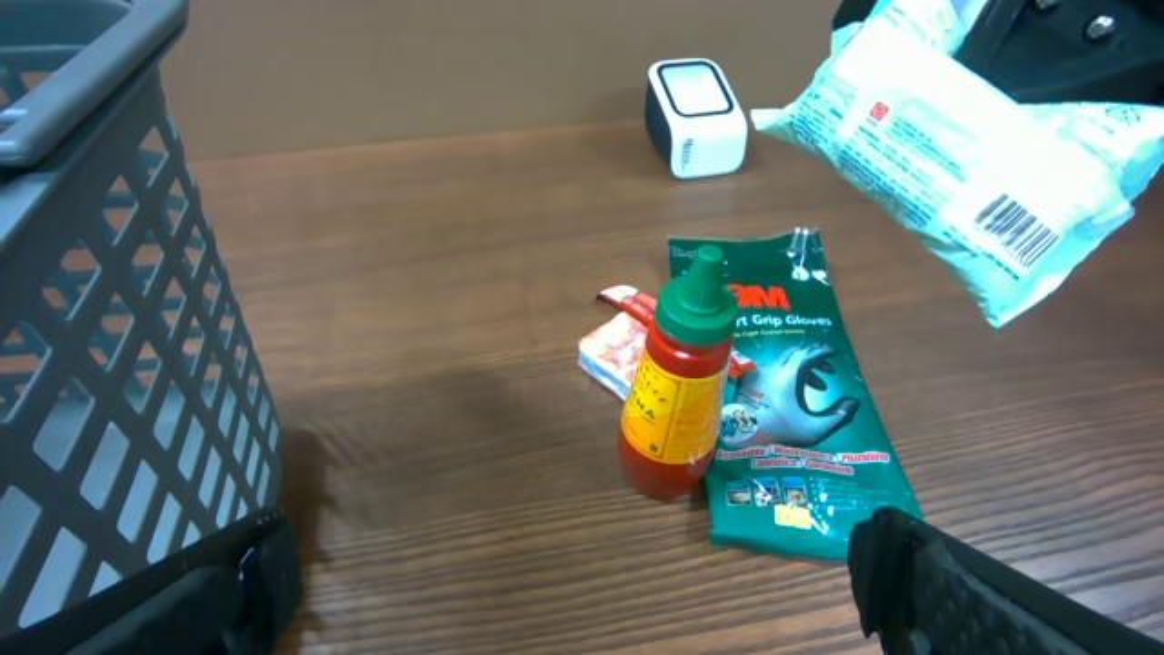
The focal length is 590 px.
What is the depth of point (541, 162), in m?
0.68
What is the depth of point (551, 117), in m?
0.74
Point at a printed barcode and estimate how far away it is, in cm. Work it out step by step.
Position in the image: (1024, 237)
Edges: (989, 205), (1044, 253)
Span in the image = √((1044 - 989)² + (253 - 205)²) = 73 px
Actual span ≈ 2.3 cm
Distance = focal length × actual span / span in the image = 590 × 2.3 / 73 = 18.6 cm
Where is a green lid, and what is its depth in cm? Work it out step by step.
Position in the image: (697, 301)
Edges: (657, 308), (728, 290)
Span in the image = √((728 - 657)² + (308 - 290)²) = 73 px
Actual span ≈ 3.5 cm
Distance = focal length × actual span / span in the image = 590 × 3.5 / 73 = 28.3 cm
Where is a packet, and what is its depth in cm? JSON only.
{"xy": [806, 472], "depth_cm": 38.0}
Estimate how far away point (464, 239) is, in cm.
57.5
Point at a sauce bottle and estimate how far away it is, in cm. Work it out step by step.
Position in the image: (673, 406)
Edges: (641, 363), (722, 379)
Span in the image = √((722 - 641)² + (379 - 363)²) = 83 px
Actual span ≈ 4.3 cm
Distance = focal length × actual span / span in the image = 590 × 4.3 / 83 = 30.6 cm
